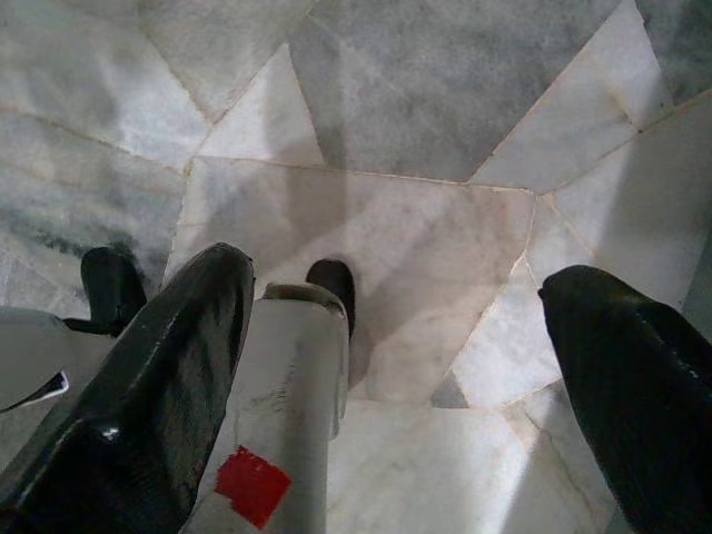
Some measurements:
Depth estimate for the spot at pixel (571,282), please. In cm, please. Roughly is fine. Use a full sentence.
The z-distance from the camera to the spot at pixel (571,282) is 9 cm.
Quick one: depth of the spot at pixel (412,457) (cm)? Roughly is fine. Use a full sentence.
Along the camera's viewing axis, the spot at pixel (412,457) is 65 cm out.
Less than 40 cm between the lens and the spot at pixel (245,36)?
no
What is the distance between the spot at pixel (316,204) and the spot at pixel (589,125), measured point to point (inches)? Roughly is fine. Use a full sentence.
From the spot at pixel (316,204) to the spot at pixel (589,125) it is 16 in.
